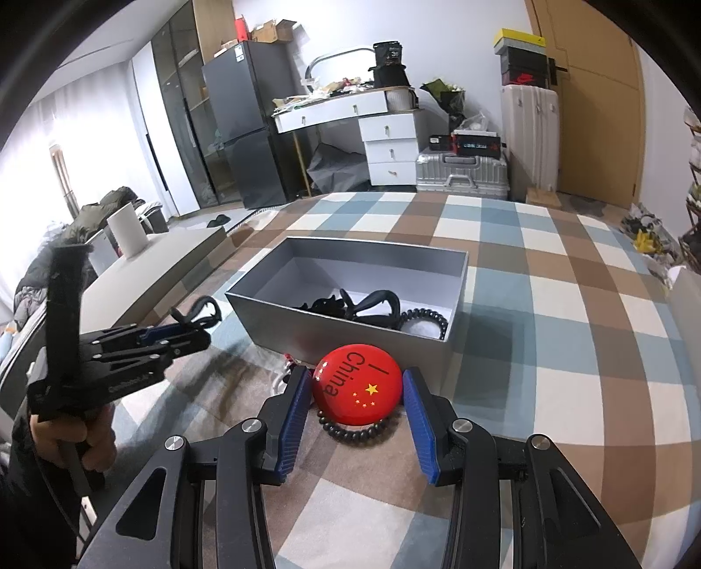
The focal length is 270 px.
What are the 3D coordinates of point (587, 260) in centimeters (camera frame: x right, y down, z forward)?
(30.5, -5.8, 26.0)

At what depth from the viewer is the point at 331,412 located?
110mm

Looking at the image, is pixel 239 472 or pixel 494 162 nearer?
pixel 239 472

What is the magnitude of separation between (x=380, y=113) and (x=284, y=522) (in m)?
1.71

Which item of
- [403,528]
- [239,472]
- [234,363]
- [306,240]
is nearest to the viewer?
[239,472]

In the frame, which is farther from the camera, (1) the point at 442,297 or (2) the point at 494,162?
(2) the point at 494,162

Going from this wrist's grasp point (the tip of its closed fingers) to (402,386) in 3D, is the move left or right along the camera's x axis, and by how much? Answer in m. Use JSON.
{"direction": "right", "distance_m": 0.019}

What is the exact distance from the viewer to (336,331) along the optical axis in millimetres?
171

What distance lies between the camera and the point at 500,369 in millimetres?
185

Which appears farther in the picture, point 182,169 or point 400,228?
point 182,169

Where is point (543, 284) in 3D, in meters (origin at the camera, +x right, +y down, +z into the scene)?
(0.202, -0.021, 0.245)

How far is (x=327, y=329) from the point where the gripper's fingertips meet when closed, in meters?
0.05

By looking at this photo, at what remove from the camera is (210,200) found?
2.35 meters

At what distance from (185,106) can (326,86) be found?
1468 mm

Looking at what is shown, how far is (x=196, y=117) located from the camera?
5.524ft

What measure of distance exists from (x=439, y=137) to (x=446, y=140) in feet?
0.19

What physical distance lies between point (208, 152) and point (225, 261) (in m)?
2.36

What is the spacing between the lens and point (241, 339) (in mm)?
259

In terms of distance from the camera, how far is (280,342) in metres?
0.22

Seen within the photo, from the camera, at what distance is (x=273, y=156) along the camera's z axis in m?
1.69

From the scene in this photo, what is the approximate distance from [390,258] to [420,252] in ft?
0.09

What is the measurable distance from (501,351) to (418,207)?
12.39 inches

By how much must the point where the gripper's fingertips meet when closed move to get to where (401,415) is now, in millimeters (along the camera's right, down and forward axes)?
(29, 41, 45)

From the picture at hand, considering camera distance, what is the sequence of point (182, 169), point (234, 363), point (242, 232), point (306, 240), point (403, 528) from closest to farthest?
point (403, 528)
point (234, 363)
point (306, 240)
point (242, 232)
point (182, 169)

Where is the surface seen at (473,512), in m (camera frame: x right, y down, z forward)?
(0.026, 0.047, 0.043)

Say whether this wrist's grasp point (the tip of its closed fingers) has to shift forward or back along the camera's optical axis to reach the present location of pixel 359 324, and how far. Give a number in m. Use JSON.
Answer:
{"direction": "forward", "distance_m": 0.029}

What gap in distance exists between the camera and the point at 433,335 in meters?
0.22
